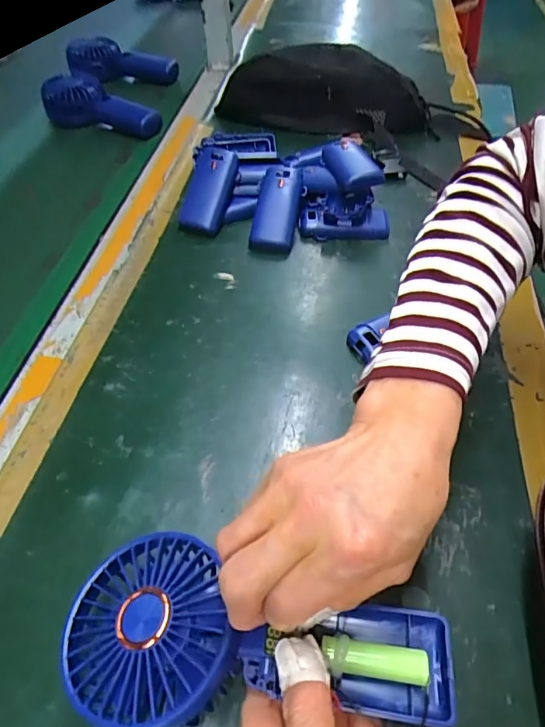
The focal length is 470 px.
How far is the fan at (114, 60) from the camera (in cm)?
78.6
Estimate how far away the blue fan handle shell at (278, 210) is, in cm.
49.1
